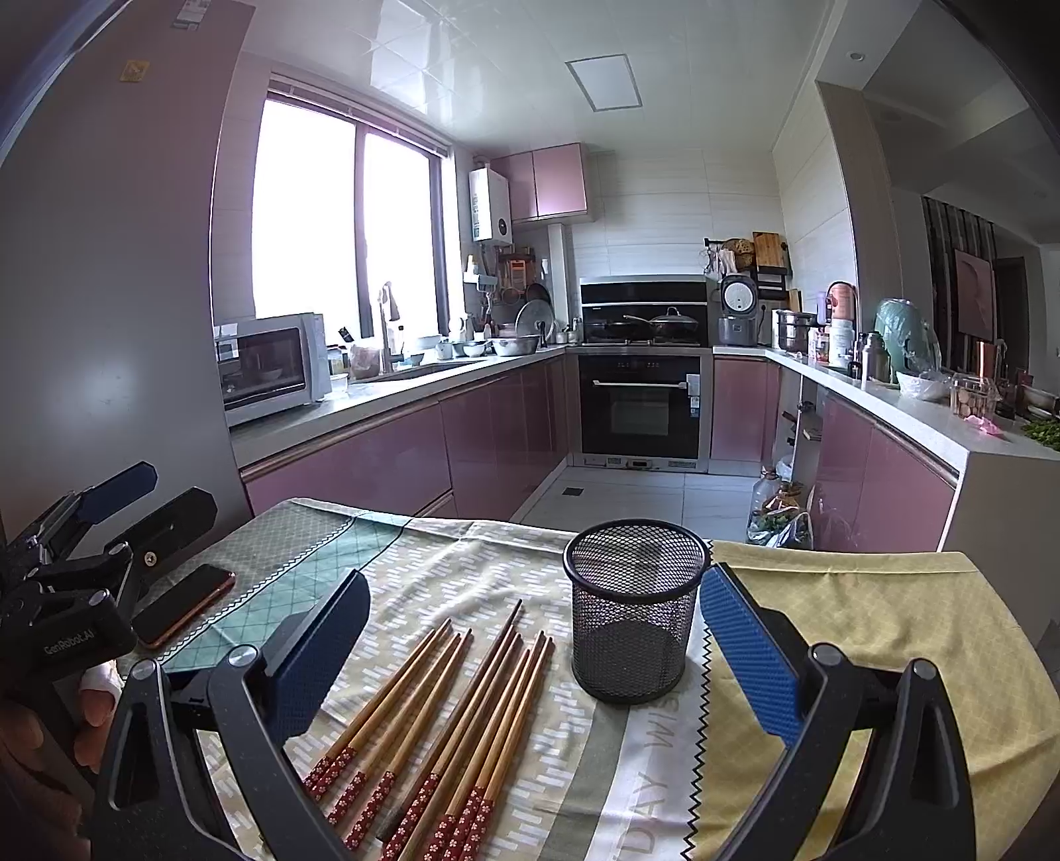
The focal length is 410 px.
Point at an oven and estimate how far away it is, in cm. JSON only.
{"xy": [642, 402], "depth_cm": 238.9}
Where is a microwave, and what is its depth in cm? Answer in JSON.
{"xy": [270, 359], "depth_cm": 84.3}
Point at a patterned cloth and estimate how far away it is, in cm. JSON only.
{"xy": [660, 778], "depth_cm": 16.6}
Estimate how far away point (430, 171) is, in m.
2.08
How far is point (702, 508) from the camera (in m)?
1.96
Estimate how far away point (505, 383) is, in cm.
175.4
